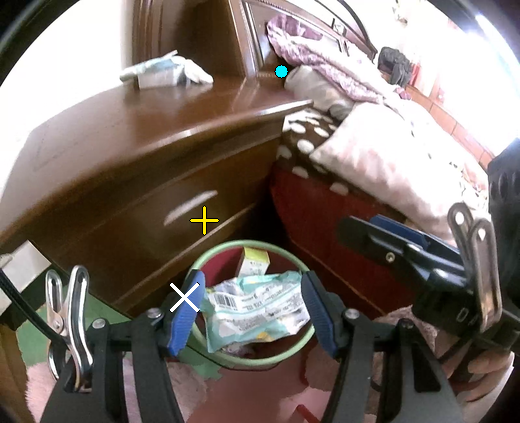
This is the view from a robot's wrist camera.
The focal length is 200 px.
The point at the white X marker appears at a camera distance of 87mm.
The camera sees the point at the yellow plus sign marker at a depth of 319mm.
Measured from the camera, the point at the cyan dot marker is 414mm away.
